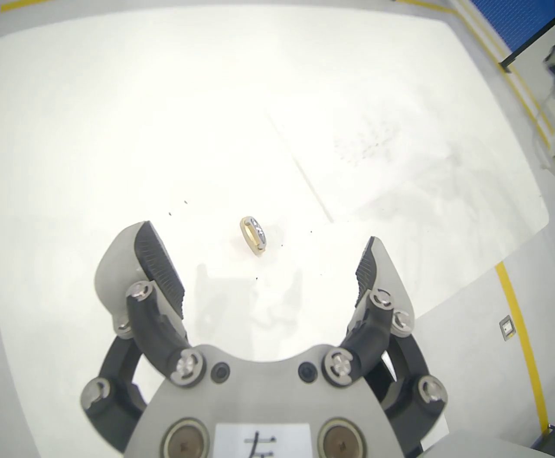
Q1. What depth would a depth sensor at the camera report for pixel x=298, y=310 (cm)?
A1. 26.2

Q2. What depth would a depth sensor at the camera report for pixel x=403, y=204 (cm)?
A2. 32.4

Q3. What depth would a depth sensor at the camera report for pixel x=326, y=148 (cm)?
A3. 31.2

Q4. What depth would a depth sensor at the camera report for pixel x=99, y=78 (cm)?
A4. 25.9

